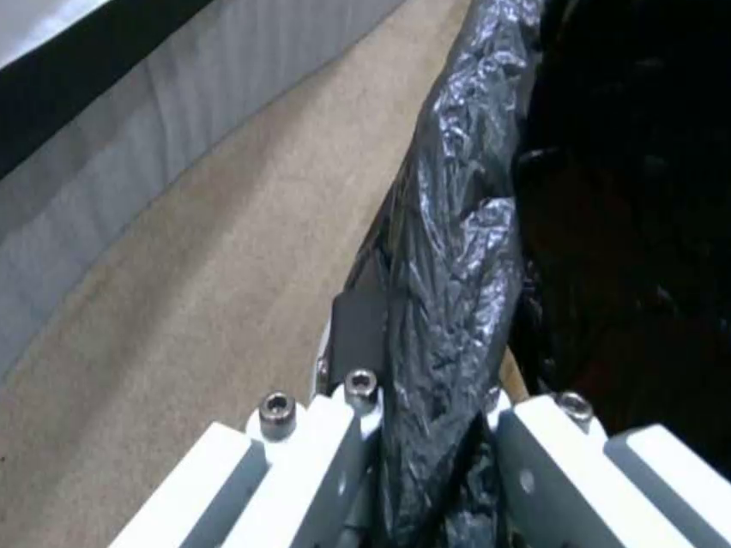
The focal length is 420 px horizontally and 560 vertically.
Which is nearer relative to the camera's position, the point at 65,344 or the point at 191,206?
the point at 65,344

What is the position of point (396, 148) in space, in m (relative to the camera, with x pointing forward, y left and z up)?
(0.683, -0.051, 0.152)

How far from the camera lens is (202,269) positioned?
0.512m

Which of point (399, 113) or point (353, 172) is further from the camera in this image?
point (399, 113)

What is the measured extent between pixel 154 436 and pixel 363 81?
54.9 cm

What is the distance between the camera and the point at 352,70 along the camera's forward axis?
0.760 metres

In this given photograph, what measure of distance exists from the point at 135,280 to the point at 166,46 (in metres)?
0.202

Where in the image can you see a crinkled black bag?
[452,233]

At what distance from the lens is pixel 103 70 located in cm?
33.2

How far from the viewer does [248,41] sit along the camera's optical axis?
55.9 cm

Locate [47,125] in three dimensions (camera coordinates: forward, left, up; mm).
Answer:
(307, 238, 84)

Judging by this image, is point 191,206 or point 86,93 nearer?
point 86,93

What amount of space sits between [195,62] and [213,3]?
0.182 feet

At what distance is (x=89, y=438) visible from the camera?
40.0 cm

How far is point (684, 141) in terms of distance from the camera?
194mm

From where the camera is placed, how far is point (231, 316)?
49.1 cm

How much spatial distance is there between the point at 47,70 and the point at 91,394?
0.842ft

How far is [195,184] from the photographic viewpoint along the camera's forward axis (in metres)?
0.570
